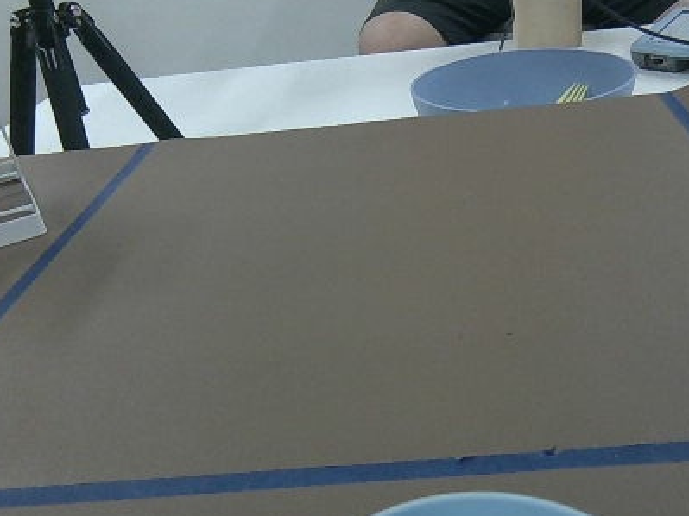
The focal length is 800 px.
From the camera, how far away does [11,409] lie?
13.82 inches

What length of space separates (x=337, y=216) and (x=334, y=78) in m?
0.717

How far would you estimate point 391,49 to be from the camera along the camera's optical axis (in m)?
1.282

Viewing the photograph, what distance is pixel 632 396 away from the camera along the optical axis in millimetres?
291

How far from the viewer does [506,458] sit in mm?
273

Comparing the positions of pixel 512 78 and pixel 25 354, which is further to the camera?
pixel 512 78

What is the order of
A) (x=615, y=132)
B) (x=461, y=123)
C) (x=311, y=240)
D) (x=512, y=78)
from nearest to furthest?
(x=311, y=240), (x=615, y=132), (x=461, y=123), (x=512, y=78)

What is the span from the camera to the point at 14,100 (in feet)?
2.809

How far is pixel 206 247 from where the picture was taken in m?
0.470

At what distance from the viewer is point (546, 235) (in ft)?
1.377

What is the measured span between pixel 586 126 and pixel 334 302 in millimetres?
267

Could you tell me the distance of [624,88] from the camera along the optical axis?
64.6 centimetres

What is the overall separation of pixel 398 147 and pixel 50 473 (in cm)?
34.5

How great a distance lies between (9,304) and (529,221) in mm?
281

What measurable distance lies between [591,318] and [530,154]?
0.207 meters

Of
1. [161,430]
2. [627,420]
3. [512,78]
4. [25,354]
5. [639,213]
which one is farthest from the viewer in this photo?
[512,78]

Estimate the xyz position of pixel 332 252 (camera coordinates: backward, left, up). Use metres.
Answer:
(-0.439, 0.006, 0.003)

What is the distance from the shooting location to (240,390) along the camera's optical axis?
0.337 metres

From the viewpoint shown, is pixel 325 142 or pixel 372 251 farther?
pixel 325 142

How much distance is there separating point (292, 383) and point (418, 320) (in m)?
0.067

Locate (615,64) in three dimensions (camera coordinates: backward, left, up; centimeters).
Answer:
(-72.2, -24.5, 17.5)

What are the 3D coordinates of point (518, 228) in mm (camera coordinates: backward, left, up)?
(-433, -95, 16)

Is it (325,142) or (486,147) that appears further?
(325,142)
